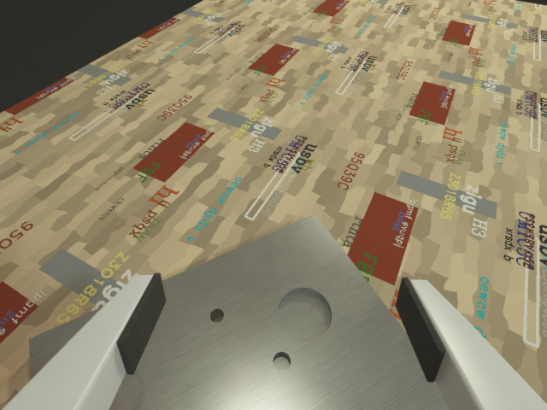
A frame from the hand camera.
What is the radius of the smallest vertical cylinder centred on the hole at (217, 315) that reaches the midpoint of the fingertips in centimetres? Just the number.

4

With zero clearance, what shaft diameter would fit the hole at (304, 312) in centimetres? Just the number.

3

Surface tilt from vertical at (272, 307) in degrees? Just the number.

90

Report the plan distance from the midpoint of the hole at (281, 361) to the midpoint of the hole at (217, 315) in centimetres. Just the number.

4

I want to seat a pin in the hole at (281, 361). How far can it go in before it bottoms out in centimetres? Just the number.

1

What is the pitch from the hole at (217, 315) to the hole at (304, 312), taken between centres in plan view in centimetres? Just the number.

5

